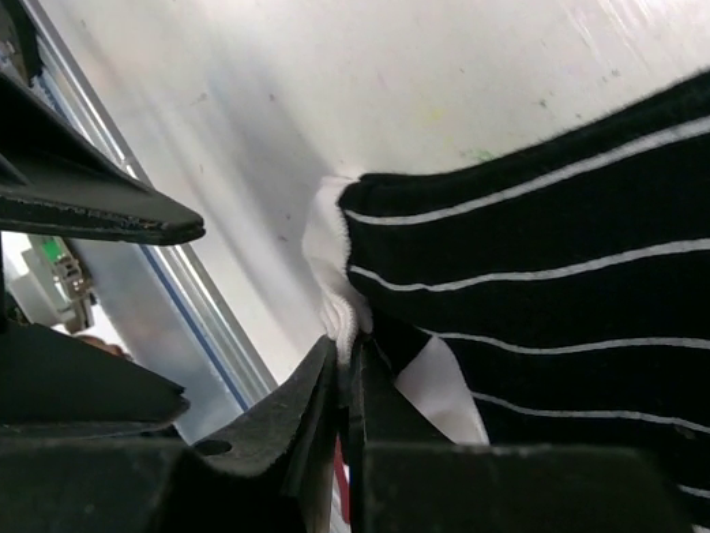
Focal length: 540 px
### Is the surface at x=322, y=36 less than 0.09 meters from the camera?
no

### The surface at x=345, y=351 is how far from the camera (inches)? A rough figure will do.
5 inches, roughly.

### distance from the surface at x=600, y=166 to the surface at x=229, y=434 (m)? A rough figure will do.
Best guess: 0.07 meters.

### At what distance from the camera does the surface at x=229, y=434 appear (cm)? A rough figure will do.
Somewhere near 8 centimeters.

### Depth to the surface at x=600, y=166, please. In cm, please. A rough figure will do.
9 centimeters, roughly.

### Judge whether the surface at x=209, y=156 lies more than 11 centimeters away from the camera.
yes

